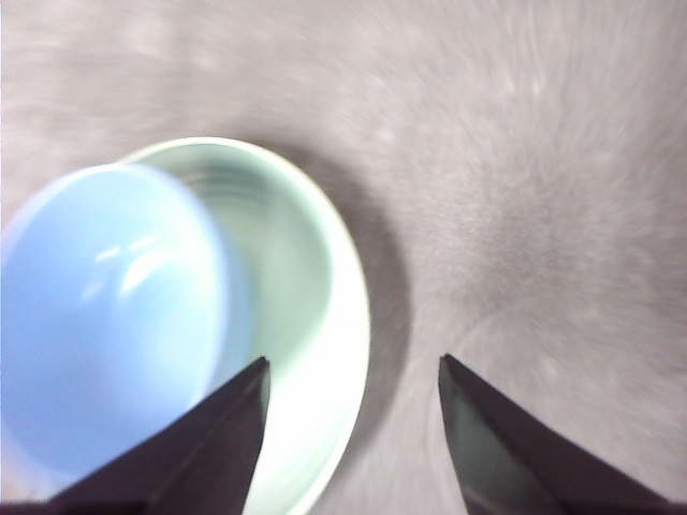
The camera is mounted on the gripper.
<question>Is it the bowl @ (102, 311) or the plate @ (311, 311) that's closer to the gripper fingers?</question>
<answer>closer: the plate</answer>
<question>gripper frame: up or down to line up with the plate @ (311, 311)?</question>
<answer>down</answer>
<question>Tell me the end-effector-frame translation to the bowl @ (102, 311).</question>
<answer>left by 13.1 cm, then down by 4.7 cm, then forward by 12.3 cm</answer>
